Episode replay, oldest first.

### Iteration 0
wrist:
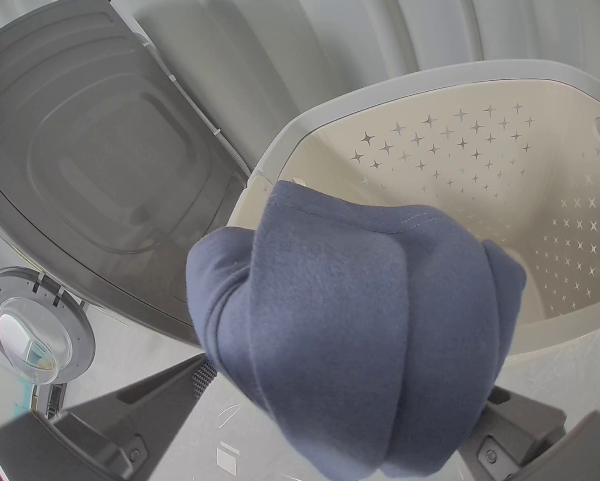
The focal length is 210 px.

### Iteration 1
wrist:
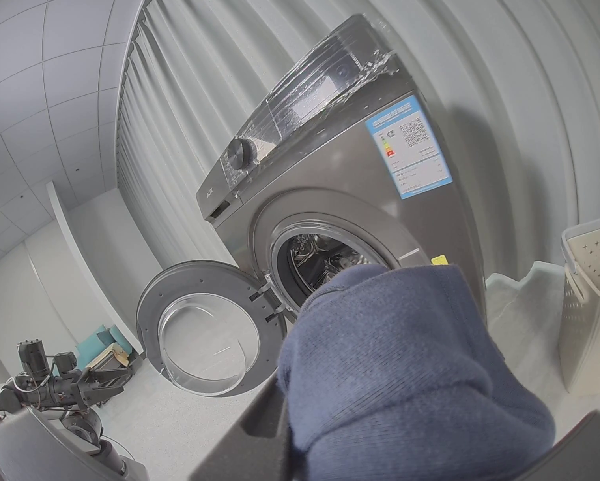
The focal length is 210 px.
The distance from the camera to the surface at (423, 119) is 18.7 centimeters.
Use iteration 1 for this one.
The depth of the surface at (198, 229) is 176.8 centimeters.
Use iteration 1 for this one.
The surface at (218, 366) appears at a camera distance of 51.7 centimeters.
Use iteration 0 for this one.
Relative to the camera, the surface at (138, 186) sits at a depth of 25.1 centimeters.
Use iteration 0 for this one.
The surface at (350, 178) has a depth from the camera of 28.2 centimeters.
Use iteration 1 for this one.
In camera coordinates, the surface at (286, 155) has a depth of 31.6 centimeters.
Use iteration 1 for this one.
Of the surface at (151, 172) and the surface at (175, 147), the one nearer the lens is the surface at (175, 147).
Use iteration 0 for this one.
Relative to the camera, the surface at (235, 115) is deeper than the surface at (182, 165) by 16.7 centimeters.
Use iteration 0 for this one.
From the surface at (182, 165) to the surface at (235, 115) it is 26.6 centimeters.
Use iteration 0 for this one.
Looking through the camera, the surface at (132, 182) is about 24.3 centimeters away.
